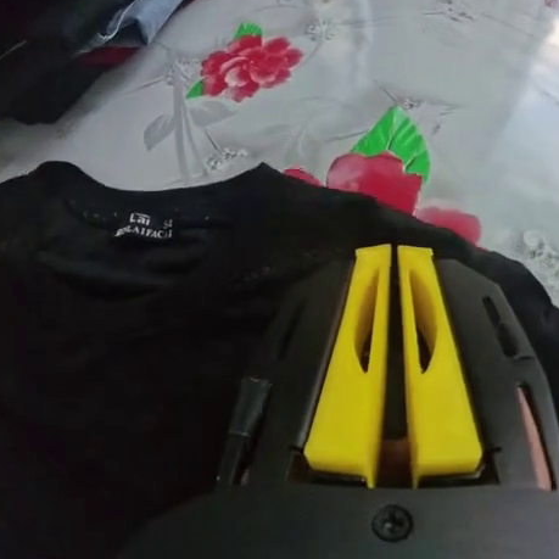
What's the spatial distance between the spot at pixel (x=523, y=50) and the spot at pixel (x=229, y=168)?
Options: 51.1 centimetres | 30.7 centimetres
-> 30.7 centimetres
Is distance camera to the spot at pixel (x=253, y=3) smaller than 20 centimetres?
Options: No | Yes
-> No
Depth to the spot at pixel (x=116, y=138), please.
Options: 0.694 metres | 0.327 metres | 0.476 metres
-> 0.327 metres
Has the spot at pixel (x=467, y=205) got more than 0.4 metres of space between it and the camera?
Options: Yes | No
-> No
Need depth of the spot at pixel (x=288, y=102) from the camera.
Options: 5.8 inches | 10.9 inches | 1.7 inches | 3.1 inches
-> 10.9 inches
